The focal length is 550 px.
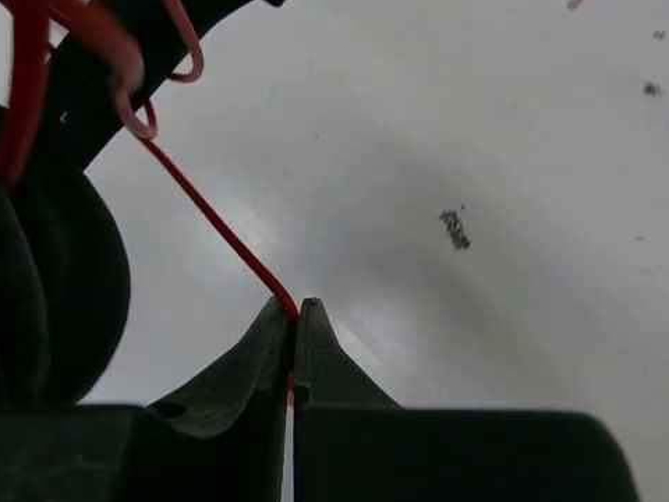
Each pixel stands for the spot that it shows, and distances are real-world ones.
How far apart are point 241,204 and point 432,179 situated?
134 mm

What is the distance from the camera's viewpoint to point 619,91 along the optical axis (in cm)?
37.7

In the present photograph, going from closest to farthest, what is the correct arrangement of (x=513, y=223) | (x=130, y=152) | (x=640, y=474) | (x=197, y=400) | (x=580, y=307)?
(x=197, y=400) → (x=640, y=474) → (x=580, y=307) → (x=513, y=223) → (x=130, y=152)

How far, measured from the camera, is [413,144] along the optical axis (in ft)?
1.26

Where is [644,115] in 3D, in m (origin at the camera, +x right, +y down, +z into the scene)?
(0.208, -0.091, 0.369)

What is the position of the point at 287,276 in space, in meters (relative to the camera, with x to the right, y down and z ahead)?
(-0.031, 0.017, 0.367)

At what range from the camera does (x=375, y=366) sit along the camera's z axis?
1.119 feet

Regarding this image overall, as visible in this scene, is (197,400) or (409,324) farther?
(409,324)

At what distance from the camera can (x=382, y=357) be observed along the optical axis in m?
0.34

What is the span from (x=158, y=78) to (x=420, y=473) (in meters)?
0.17

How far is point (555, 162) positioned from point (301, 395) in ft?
1.09

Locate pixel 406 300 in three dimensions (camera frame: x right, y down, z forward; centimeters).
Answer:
(4.5, 3.1, 35.1)

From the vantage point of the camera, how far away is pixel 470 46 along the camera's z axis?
404mm

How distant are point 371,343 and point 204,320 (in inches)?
4.43

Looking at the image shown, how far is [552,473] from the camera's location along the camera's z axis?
0.104 ft

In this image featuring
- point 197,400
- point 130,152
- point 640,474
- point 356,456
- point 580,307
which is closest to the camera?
point 356,456

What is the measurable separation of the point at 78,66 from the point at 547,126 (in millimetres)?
309

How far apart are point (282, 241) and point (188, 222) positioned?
0.234 ft

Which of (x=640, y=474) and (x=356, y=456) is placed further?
(x=640, y=474)

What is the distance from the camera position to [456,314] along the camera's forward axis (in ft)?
1.13

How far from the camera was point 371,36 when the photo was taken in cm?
41.9

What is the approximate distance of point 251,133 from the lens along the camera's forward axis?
1.330 ft
